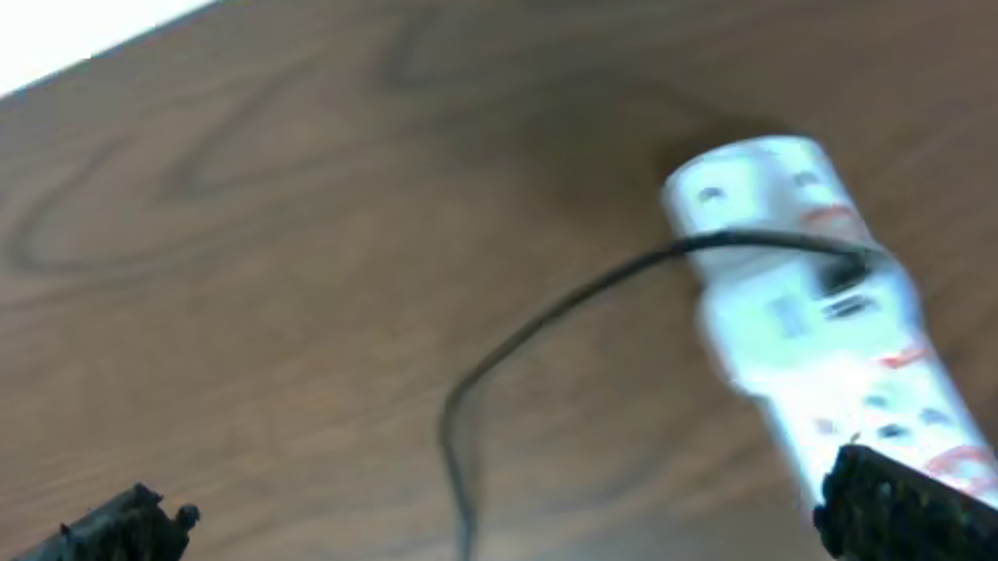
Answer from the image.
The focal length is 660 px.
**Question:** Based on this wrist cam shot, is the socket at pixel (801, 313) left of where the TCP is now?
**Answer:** no

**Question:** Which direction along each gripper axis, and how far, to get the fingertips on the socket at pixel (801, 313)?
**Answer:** right by 121 mm, down by 37 mm, forward by 144 mm

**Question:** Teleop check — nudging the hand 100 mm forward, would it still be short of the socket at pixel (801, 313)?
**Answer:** yes

